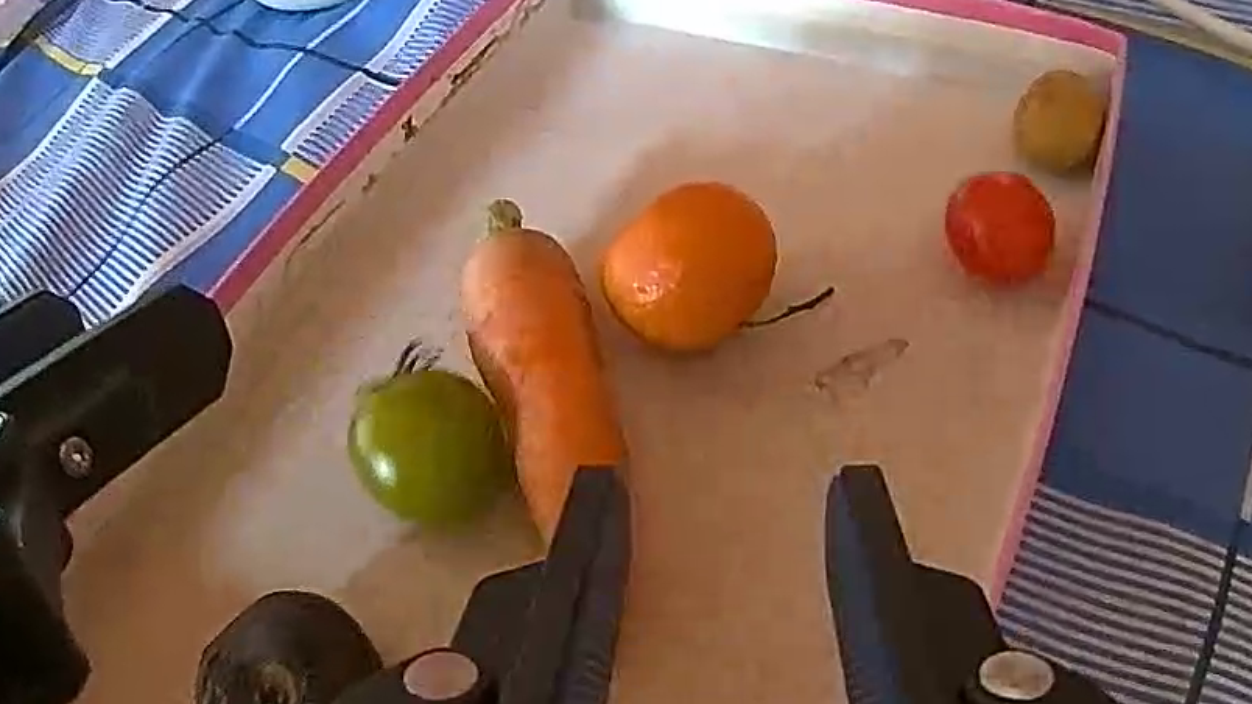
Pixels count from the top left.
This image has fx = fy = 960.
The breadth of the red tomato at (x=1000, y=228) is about 1 in.
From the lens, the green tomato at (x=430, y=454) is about 7 in away.
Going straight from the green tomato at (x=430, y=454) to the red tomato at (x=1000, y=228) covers 5 in.
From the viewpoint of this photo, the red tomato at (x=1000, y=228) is 9 in away.
